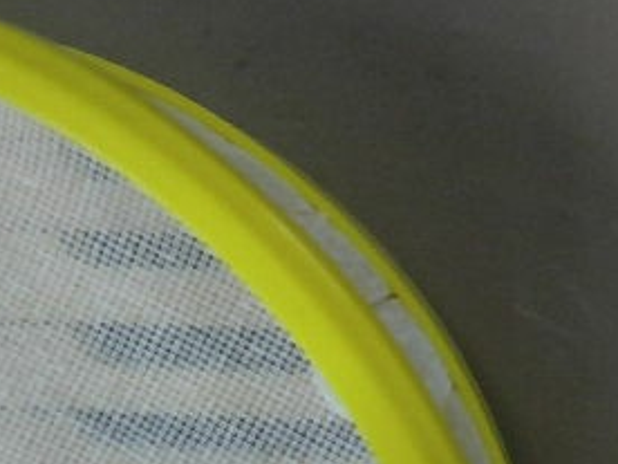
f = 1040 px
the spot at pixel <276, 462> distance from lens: 156 millimetres
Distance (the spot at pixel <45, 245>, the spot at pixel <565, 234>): 83 millimetres
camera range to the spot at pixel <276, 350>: 154 millimetres
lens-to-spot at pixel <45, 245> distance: 162 millimetres
